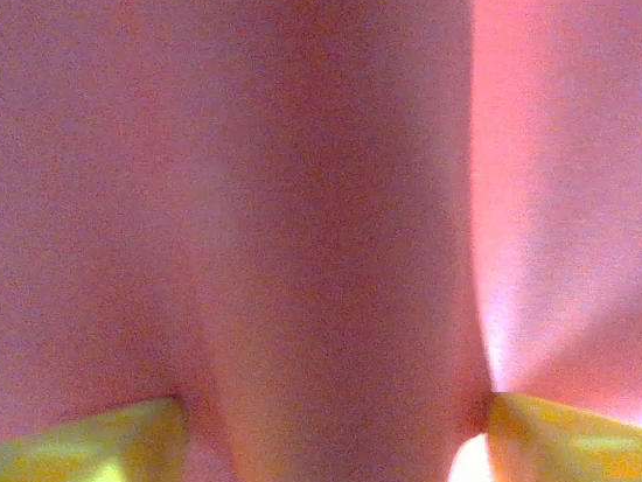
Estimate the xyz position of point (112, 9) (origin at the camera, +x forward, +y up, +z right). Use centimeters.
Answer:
(6.2, 3.1, -2.8)

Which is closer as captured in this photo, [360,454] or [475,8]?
[475,8]

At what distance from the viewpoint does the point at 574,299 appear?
0.266 feet

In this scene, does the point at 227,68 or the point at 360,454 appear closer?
the point at 227,68

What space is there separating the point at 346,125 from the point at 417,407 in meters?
0.054

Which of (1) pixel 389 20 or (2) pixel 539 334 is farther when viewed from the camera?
(2) pixel 539 334

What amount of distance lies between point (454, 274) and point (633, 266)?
32 millimetres

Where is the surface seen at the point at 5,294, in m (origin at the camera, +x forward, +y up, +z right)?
(0.080, -0.009, -0.056)

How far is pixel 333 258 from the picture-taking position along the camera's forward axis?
0.245 feet

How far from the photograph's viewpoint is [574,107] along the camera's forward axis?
0.221ft

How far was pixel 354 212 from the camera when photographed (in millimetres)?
72

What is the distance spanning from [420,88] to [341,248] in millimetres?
27

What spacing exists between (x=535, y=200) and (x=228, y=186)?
0.160 feet

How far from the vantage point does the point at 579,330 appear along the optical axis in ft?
0.274

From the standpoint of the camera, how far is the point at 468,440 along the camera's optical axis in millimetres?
94

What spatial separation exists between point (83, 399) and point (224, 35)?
0.074 metres

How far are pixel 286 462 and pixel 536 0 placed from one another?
3.57 inches

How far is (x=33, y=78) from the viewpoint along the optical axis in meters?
0.066

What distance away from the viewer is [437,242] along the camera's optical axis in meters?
0.075

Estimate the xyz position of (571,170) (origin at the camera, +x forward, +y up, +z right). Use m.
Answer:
(0.071, 0.011, 0.039)

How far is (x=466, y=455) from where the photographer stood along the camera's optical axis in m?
0.095
